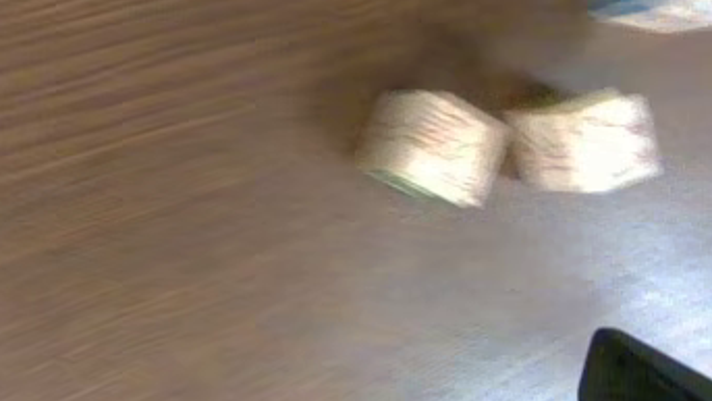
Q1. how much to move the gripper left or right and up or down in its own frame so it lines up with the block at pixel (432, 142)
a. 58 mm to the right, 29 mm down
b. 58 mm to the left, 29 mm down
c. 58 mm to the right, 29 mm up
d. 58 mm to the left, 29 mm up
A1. a.

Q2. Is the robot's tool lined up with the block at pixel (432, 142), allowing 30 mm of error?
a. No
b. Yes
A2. a.

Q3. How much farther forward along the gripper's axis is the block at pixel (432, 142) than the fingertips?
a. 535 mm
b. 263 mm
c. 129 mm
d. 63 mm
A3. c.

